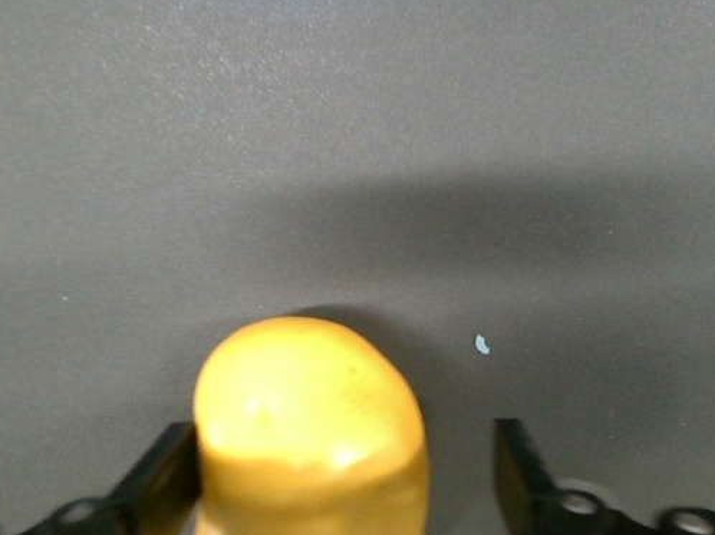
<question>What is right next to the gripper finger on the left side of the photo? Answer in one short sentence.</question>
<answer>The smooth yellow object is right next to the left gripper finger.</answer>
<question>Work out how much farther point <262, 103> lies from the camera than the point at <310, 455> does.</question>
<answer>2.8 centimetres.</answer>
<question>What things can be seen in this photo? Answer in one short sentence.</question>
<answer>There is a smooth, rounded yellow object, two black gripper fingers, and a small pale fleck on a grey surface.</answer>
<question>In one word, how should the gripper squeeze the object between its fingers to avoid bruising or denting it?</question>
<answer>Gently</answer>
